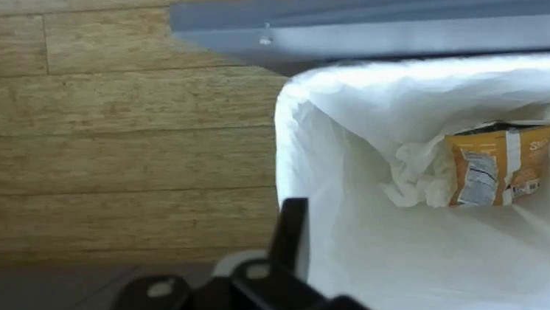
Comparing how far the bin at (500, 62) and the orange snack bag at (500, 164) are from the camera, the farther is the orange snack bag.
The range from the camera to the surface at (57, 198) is 56.8 inches.
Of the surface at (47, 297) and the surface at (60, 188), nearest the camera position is the surface at (47, 297).
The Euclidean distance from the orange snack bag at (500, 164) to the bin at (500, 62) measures 12.9 inches.
